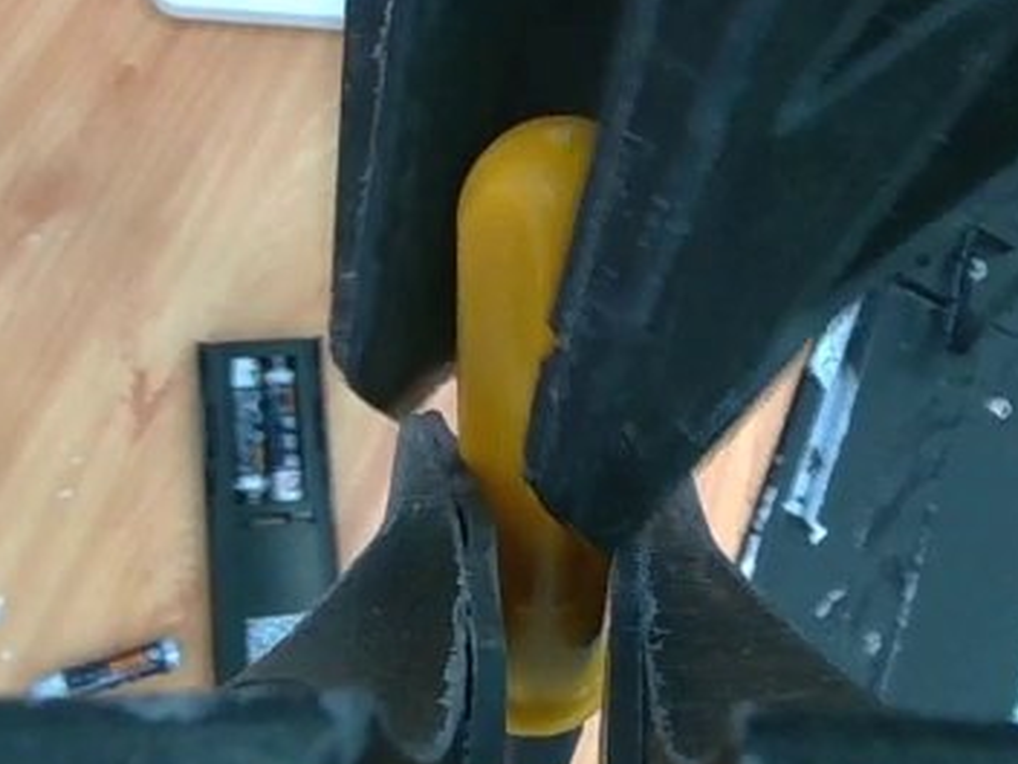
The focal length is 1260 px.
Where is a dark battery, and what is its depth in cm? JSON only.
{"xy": [264, 409], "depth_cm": 39.4}
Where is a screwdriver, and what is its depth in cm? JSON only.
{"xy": [536, 163], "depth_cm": 10.3}
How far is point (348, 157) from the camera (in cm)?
10.7
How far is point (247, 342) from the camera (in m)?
0.400
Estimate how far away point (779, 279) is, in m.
0.099
